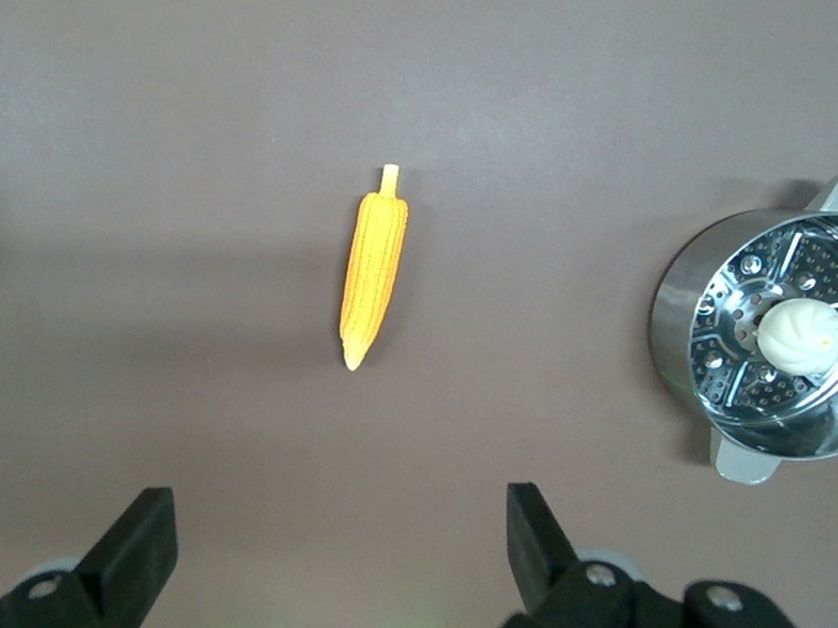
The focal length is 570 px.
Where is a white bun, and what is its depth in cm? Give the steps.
Location: (802, 332)
Edges: (800, 299), (800, 375)
Apparent size = 375 - 299 = 76 px
Physical size ≈ 7.8 cm
Depth = focal length · physical size / apparent size = 570 · 7.8 / 76 = 58.5 cm
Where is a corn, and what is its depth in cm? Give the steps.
Location: (372, 284)
Edges: (352, 370), (393, 165)
Apparent size = √((393 - 352)² + (370 - 165)²) = 209 px
Physical size ≈ 21.0 cm
Depth = focal length · physical size / apparent size = 570 · 21.0 / 209 = 57.3 cm
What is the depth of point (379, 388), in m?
0.609
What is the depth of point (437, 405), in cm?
61.2
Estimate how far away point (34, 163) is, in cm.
56.3
